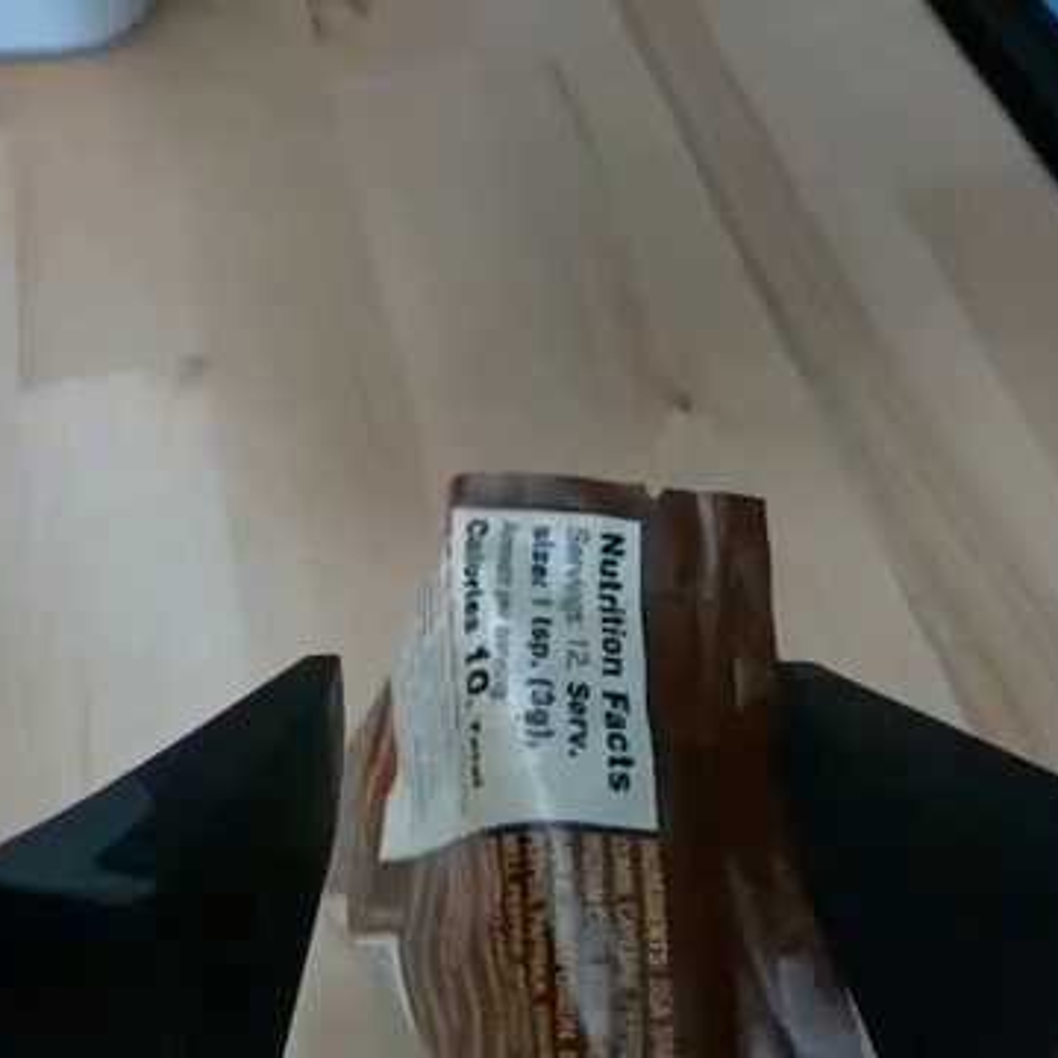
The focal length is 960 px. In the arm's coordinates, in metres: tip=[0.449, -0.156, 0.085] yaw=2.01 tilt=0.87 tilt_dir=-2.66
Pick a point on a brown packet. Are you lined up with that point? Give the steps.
Brown packet: pixel (565, 897)
Going straight down, the gripper lands at: (534, 704)
Gap right in the image ≈ 0.001 m
Gap up in the image ≈ -0.023 m
Image right, in the arm's axes = (cos(yaw), sin(yaw)) = (cos(2.01), sin(2.01)) = (-0.425, 0.905)
Image up, in the arm's axes = (-sin(yaw), cos(yaw)) = (-0.905, -0.425)
Move = gap right × image right + gap up × image up = 0.001 × (-0.425, 0.905) + (-0.023) × (-0.905, -0.425) = (0.020, 0.011) m
Target = tip + move = (0.449, -0.156) + (0.020, 0.011) = (0.469, -0.145) m
Length of the move = √(0.020² + 0.011²) = 0.023 m
Lined up (within 0.02 m)? 0.023 ≥ 0.02, so no
